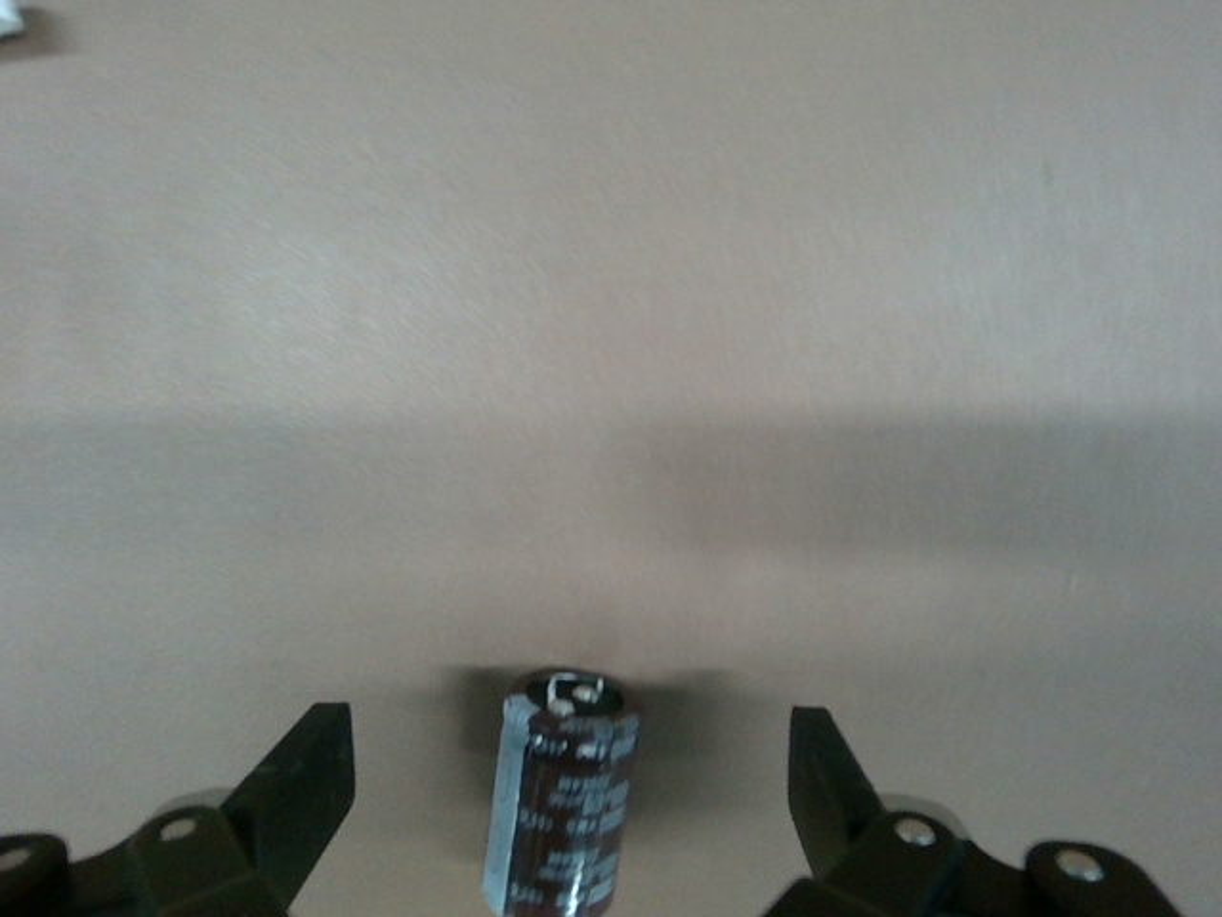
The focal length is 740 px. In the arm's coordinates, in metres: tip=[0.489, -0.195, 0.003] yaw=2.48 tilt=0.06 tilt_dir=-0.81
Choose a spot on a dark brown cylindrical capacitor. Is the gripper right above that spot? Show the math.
Dark brown cylindrical capacitor: at (569, 726)
Where the gripper would land: (570, 746)
Offset right in the image ≈ 0.003 m
Offset up in the image ≈ 0.011 m
Image right, in the arm's axes = (cos(yaw), sin(yaw)) = (cos(2.48), sin(2.48)) = (-0.789, 0.614)
Image up, in the arm's axes = (-sin(yaw), cos(yaw)) = (-0.614, -0.789)
Move = offset right * image right + offset up * image up = 0.003 * (-0.789, 0.614) + 0.011 * (-0.614, -0.789) = (-0.009, -0.007) m
Target = tip + move = (0.489, -0.195) + (-0.009, -0.007) = (0.480, -0.202) m
Length of the move = sqrt((-0.009)^2 + (-0.007)^2) = 0.011 m
Lined up (within 0.02 m)? 0.011 < 0.02, so yes
